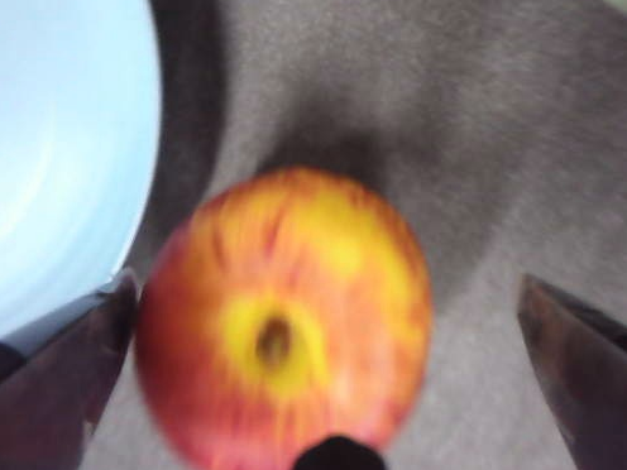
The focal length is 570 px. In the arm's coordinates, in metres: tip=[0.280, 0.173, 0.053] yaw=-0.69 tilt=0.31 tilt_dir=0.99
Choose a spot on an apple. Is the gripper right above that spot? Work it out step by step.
Apple: pixel (282, 321)
Spot straight below the gripper: (329, 290)
Error right in the picture ≈ -0.009 m
Error up in the picture ≈ -0.002 m
Picture right, in the arm's axes = (cos(yaw), sin(yaw)) = (cos(-0.69), sin(-0.69)) = (0.771, -0.637)
Picture up, in the arm's axes = (-sin(yaw), cos(yaw)) = (0.637, 0.771)
Move = error right · picture right + error up · picture up = -0.009 · (0.771, -0.637) + (-0.002) · (0.637, 0.771) = (-0.008, 0.004) m
Target = tip + move = (0.280, 0.173) + (-0.008, 0.004) = (0.272, 0.177) m
Length of the move = √((-0.008)² + 0.004²) = 0.009 m
Lined up (within 0.02 m)? 0.009 < 0.02, so yes
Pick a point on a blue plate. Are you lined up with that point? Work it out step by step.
Blue plate: pixel (17, 105)
Spot straight below the gripper: (329, 290)
Error right in the picture ≈ -0.097 m
Error up in the picture ≈ 0.045 m
Picture right, in the arm's axes = (cos(yaw), sin(yaw)) = (cos(-0.69), sin(-0.69)) = (0.771, -0.637)
Picture up, in the arm's axes = (-sin(yaw), cos(yaw)) = (0.637, 0.771)
Move = error right · picture right + error up · picture up = -0.097 · (0.771, -0.637) + 0.045 · (0.637, 0.771) = (-0.046, 0.096) m
Target = tip + move = (0.280, 0.173) + (-0.046, 0.096) = (0.234, 0.269) m
Length of the move = √((-0.046)² + 0.096²) = 0.106 m
Lined up (within 0.02 m)? 0.106 ≥ 0.02, so no
